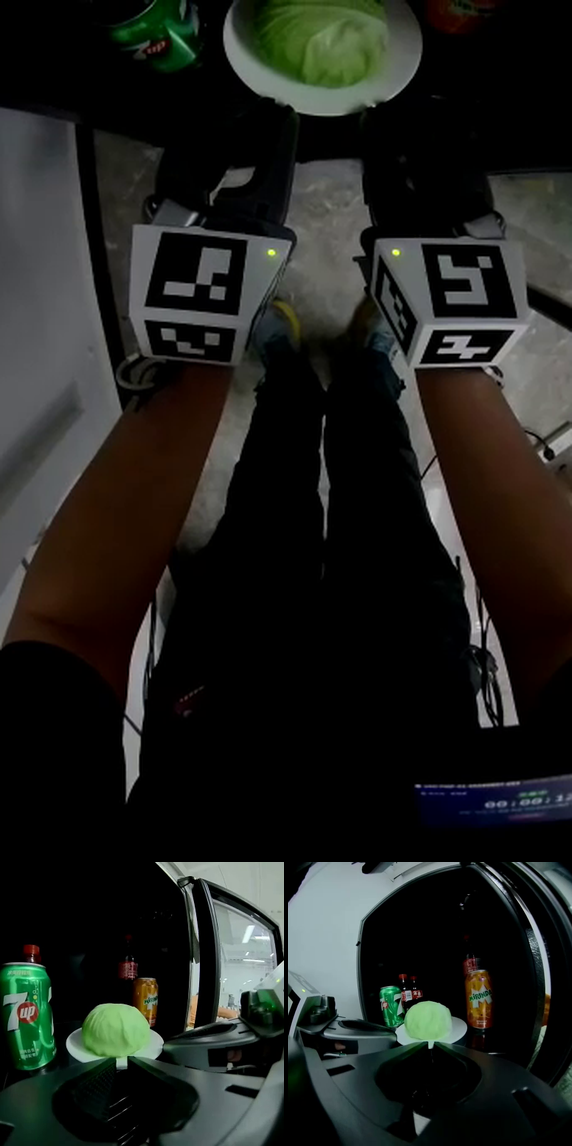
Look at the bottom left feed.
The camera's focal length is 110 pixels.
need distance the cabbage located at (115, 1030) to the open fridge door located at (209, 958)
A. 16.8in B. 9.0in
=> B.
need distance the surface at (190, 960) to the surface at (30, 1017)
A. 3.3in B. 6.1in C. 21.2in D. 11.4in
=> D.
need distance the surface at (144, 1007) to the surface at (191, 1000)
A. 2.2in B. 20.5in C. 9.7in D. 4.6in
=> D.
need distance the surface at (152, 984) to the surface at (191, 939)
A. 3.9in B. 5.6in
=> B.
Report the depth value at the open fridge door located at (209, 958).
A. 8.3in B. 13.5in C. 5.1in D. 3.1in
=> A.
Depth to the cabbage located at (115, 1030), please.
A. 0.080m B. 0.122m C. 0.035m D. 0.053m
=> B.
